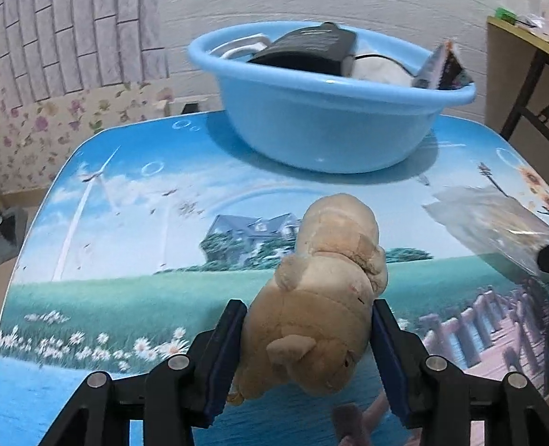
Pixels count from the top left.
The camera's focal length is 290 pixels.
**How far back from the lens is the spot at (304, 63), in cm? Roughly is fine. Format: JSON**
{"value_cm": 15}

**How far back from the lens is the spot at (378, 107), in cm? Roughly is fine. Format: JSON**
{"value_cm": 16}

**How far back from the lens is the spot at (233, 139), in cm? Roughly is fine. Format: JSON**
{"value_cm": 27}

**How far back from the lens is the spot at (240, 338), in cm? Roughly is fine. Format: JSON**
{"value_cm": 10}

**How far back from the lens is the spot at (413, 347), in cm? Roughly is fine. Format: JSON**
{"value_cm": 8}

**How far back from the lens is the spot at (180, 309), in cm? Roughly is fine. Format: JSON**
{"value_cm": 15}

